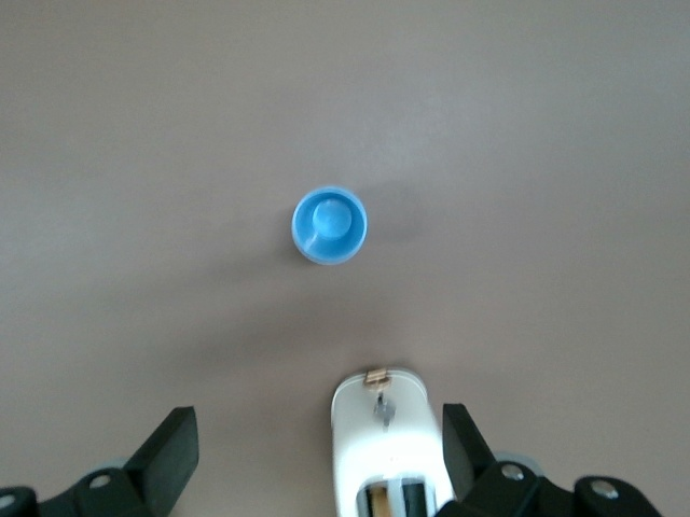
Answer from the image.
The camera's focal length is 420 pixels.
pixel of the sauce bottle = sauce bottle not visible
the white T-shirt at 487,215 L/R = no white T-shirt in this image
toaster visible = true
